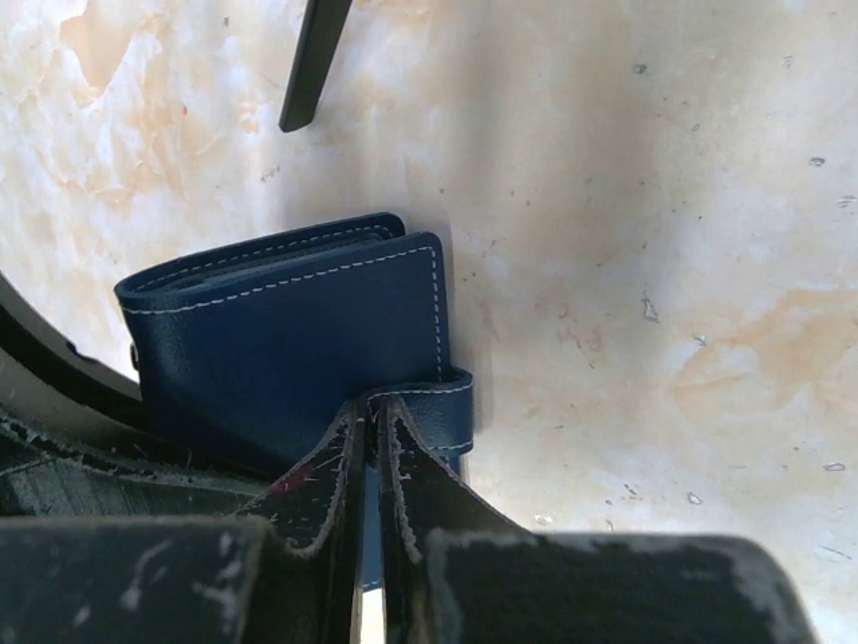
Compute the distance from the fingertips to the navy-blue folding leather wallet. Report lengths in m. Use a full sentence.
The navy-blue folding leather wallet sits 0.034 m from the gripper's fingertips.
